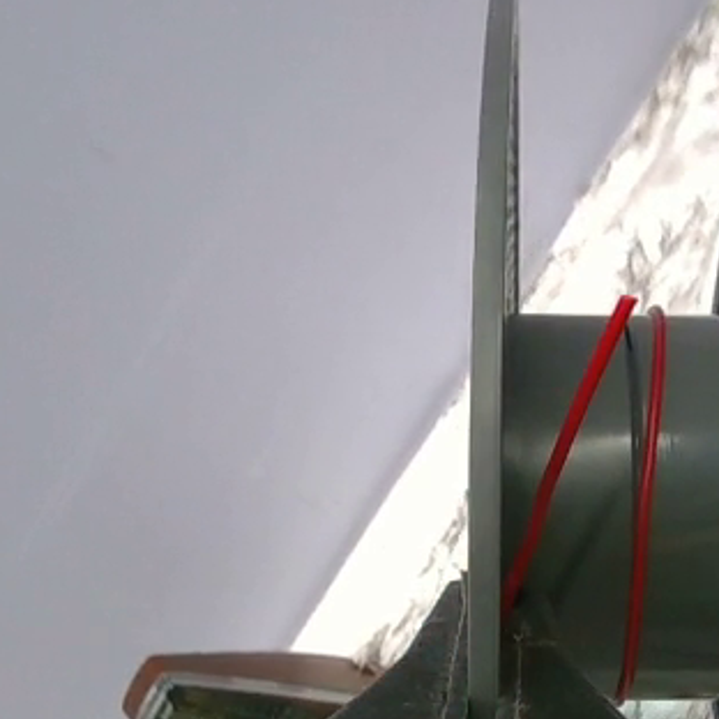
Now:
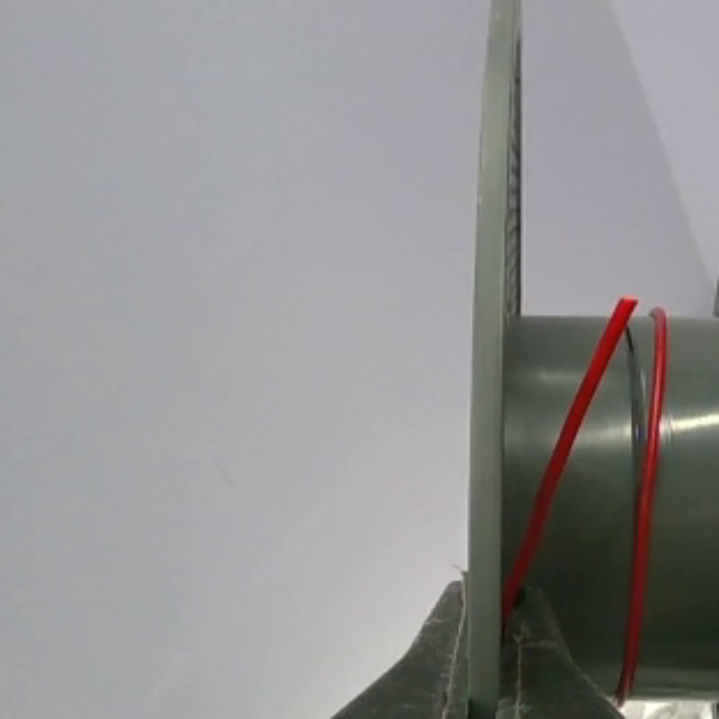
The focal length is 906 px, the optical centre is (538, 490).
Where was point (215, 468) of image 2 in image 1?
[76, 142]
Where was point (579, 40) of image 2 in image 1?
out of view
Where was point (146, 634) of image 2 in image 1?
[54, 373]
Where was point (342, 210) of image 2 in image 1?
out of view
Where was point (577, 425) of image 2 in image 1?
moved
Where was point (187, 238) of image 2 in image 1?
out of view
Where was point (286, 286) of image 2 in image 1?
out of view
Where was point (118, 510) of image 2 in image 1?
out of view
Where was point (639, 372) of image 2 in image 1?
moved
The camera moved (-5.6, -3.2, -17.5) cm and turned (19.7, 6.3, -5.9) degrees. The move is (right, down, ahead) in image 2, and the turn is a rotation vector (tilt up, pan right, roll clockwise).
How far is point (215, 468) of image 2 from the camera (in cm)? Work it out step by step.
Match in image 1: (76, 142)
Lens distortion: small
Corrected for the turn = (76, 142) rotated by (-19.7, -6.3, 5.9) degrees = (8, 410)
Shift in x = 8 - 215 = -207 px
Pixels from centre = 8 - 538 = -530 px
Depth = (focal length · move right - pixels from centre · move ahead) / shift = (906 · (-5.6) - (-530) · (-17.5)) / (-207) = (-5073.6 - 9275) / (-207) = -14348.6 / (-207) = 69.3 cm
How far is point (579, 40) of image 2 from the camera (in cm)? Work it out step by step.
Match in image 1: out of view, so can't triangulate
Depth by eye ≈ 80.7 cm
